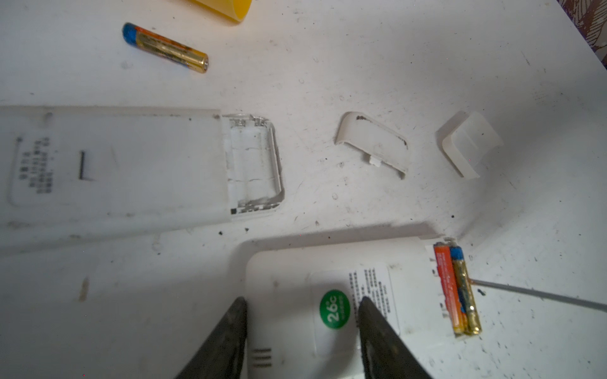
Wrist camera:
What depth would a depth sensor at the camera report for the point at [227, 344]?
2.8 in

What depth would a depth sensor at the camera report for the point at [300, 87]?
5.8 in

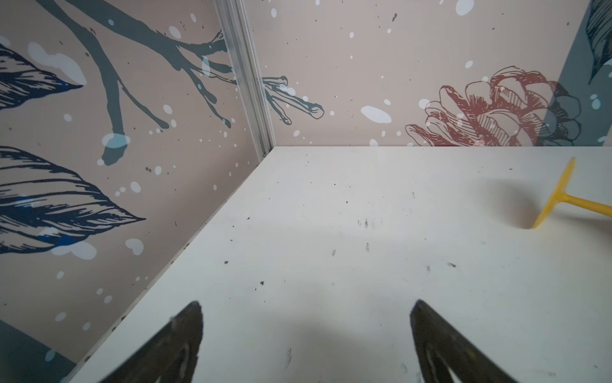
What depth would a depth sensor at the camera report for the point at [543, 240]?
8.9 in

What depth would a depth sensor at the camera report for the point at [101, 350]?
8.1 in

